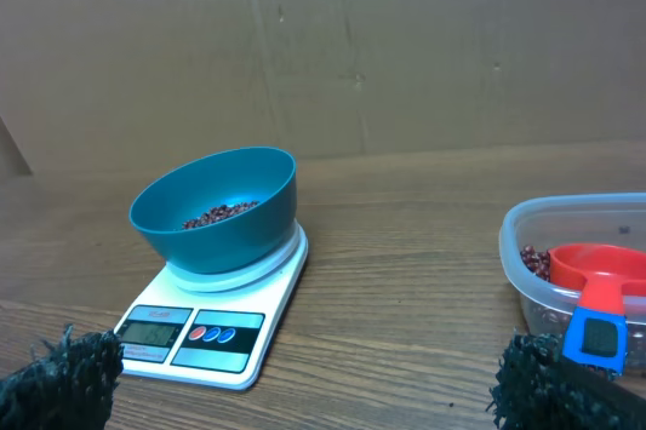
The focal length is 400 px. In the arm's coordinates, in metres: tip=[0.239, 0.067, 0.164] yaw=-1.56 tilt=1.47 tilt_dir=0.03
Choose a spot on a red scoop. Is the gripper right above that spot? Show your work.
Red scoop: pixel (645, 271)
Spot straight below the gripper: below the image
Error right in the image ≈ 0.193 m
Error up in the image ≈ 0.134 m
Image right, in the arm's axes = (cos(yaw), sin(yaw)) = (cos(-1.56), sin(-1.56)) = (0.011, -1.000)
Image up, in the arm's axes = (-sin(yaw), cos(yaw)) = (1.000, 0.011)
Move = error right * image right + error up * image up = 0.193 * (0.011, -1.000) + 0.134 * (1.000, 0.011) = (0.136, -0.192) m
Goal = tip + move = (0.239, 0.067) + (0.136, -0.192) = (0.375, -0.125) m
Length of the move = sqrt(0.136^2 + (-0.192)^2) = 0.235 m
Lined up (within 0.02 m)? 0.235 >= 0.02, so no
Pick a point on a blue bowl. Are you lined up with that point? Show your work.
Blue bowl: pixel (246, 175)
Spot straight below the gripper: below the image
Error right in the image ≈ -0.102 m
Error up in the image ≈ 0.357 m
Image right, in the arm's axes = (cos(yaw), sin(yaw)) = (cos(-1.56), sin(-1.56)) = (0.011, -1.000)
Image up, in the arm's axes = (-sin(yaw), cos(yaw)) = (1.000, 0.011)
Move = error right * image right + error up * image up = -0.102 * (0.011, -1.000) + 0.357 * (1.000, 0.011) = (0.356, 0.106) m
Goal = tip + move = (0.239, 0.067) + (0.356, 0.106) = (0.595, 0.173) m
Length of the move = sqrt(0.356^2 + 0.106^2) = 0.371 m
Lined up (within 0.02 m)? 0.371 >= 0.02, so no
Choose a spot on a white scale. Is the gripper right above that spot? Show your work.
White scale: pixel (200, 321)
Spot straight below the gripper: below the image
Error right in the image ≈ -0.133 m
Error up in the image ≈ 0.183 m
Image right, in the arm's axes = (cos(yaw), sin(yaw)) = (cos(-1.56), sin(-1.56)) = (0.011, -1.000)
Image up, in the arm's axes = (-sin(yaw), cos(yaw)) = (1.000, 0.011)
Move = error right * image right + error up * image up = -0.133 * (0.011, -1.000) + 0.183 * (1.000, 0.011) = (0.182, 0.135) m
Goal = tip + move = (0.239, 0.067) + (0.182, 0.135) = (0.421, 0.202) m
Length of the move = sqrt(0.182^2 + 0.135^2) = 0.227 m
Lined up (within 0.02 m)? 0.227 >= 0.02, so no
